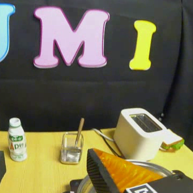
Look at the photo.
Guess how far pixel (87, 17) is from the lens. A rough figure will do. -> Roughly 28 in
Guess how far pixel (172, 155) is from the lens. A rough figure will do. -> Roughly 25 in
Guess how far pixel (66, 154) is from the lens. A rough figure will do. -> Roughly 23 in
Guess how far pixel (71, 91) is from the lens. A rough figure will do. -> Roughly 33 in
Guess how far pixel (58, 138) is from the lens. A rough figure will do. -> Roughly 29 in
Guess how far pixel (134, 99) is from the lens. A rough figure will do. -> Roughly 39 in
